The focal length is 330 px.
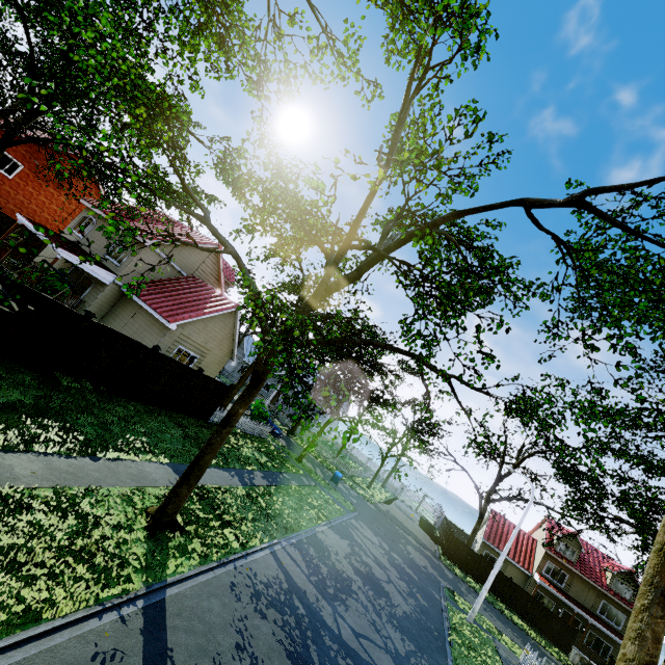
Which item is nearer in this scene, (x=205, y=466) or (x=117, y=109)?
(x=117, y=109)

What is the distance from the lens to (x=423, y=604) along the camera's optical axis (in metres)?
16.2

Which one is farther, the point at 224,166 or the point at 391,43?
the point at 224,166

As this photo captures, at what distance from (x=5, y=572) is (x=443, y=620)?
18184mm

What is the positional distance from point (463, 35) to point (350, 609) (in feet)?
49.6

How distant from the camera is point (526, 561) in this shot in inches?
1399

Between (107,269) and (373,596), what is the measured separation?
21.9 m

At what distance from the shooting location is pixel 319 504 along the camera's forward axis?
1975 cm

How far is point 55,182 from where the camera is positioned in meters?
28.3

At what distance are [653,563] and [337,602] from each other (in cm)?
1395

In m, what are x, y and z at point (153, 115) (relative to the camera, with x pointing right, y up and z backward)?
(-8.03, 9.71, -14.90)

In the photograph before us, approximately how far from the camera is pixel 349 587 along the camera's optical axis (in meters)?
12.4

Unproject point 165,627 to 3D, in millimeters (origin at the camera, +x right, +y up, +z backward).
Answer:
(-3003, -5305, -5988)

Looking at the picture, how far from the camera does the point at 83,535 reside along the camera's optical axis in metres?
6.45

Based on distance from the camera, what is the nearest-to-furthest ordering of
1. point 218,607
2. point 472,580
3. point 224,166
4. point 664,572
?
point 218,607 < point 664,572 < point 224,166 < point 472,580

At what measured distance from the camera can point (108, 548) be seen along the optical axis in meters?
6.66

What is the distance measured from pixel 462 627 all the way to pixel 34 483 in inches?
781

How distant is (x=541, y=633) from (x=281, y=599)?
33662 millimetres

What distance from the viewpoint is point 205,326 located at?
817 inches

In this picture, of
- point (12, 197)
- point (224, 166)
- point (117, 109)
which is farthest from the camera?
point (12, 197)

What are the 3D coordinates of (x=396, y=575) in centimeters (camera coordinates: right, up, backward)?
(336, -1275, -1747)

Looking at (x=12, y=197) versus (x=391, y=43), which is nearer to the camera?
(x=391, y=43)

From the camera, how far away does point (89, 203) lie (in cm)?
2330
